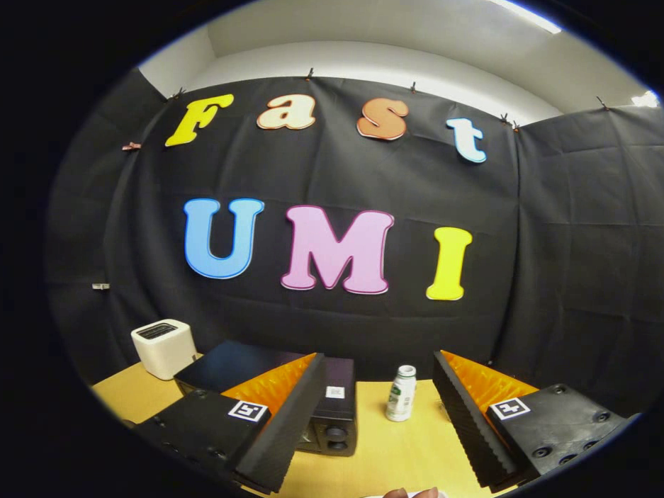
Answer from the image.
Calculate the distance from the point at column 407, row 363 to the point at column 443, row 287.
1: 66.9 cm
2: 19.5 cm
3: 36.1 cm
3
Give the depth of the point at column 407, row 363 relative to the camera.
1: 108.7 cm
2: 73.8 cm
2
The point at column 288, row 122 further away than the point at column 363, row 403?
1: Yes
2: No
1
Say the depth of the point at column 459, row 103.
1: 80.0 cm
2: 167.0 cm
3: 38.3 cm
1
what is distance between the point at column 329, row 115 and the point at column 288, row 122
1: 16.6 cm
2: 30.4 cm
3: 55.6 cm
1
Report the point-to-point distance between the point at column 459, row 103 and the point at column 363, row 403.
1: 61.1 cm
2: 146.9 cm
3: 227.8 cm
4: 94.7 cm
2
